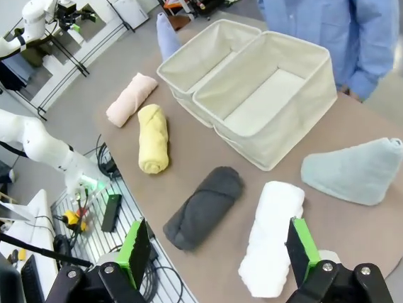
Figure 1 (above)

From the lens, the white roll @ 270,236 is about 0.43 m away.
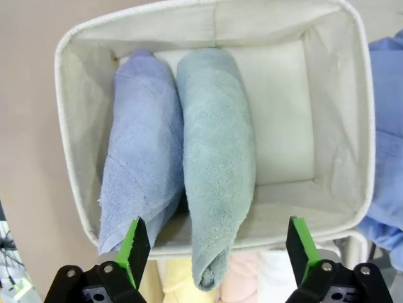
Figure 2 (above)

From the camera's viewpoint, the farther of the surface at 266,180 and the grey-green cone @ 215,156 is the surface at 266,180.
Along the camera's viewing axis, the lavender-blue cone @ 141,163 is 0.22 m out.
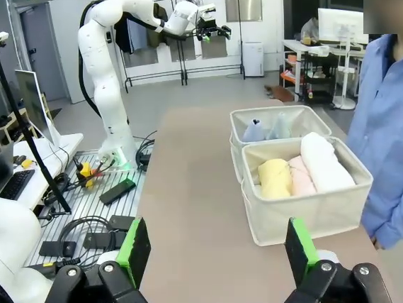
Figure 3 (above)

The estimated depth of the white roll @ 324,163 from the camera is 0.58 m.
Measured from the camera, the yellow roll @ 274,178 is 0.63 m away.
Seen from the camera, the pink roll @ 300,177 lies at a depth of 0.63 m.
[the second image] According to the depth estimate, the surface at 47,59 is 0.34 m from the camera.
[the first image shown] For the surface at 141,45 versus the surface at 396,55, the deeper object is the surface at 141,45.
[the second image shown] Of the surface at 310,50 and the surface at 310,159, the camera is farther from the surface at 310,159.
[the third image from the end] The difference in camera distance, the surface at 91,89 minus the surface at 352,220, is 3.05 m.
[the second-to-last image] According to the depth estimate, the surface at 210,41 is 0.28 m from the camera.
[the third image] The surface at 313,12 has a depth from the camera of 3.69 m.
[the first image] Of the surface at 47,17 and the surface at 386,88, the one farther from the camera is the surface at 386,88.
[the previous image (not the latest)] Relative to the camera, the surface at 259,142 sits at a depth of 0.34 m.
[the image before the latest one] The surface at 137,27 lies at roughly 0.21 m from the camera.
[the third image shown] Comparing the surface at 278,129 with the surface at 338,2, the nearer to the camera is the surface at 278,129.
